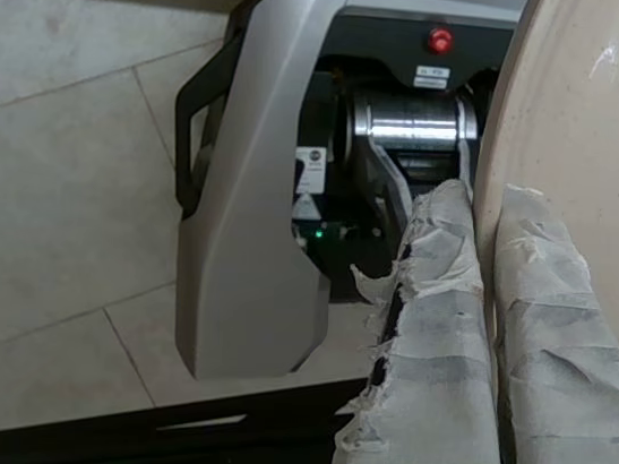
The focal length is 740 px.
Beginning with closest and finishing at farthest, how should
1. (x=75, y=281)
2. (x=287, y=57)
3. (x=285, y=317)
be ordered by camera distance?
(x=287, y=57), (x=285, y=317), (x=75, y=281)

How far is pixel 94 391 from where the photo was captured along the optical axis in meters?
1.248

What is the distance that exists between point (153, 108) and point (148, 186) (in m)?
0.117

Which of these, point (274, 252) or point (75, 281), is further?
point (75, 281)

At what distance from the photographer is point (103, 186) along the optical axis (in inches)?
44.09

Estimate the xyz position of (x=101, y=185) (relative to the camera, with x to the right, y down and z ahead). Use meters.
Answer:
(-0.295, -0.066, 1.117)

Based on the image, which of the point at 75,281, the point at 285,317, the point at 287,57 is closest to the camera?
the point at 287,57

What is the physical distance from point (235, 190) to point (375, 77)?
0.717ft

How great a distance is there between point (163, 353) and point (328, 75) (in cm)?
58.2

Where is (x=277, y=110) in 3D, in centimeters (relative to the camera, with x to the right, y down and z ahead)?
(-3.3, -13.6, 84.8)

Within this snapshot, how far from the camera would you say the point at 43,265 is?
1.150m

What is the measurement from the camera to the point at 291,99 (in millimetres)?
848

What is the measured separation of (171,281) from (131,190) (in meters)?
0.160

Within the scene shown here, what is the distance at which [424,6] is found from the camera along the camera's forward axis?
2.793 ft

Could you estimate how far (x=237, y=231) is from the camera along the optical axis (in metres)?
0.906

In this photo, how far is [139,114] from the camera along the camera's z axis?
1.086m

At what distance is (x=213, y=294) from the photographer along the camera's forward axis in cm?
94.1

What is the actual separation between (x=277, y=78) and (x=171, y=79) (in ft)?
0.947

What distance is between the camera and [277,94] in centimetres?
84.0

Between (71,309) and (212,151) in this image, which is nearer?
(212,151)

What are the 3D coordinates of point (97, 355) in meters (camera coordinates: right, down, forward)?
(-0.332, 0.199, 1.225)

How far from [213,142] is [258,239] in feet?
0.418
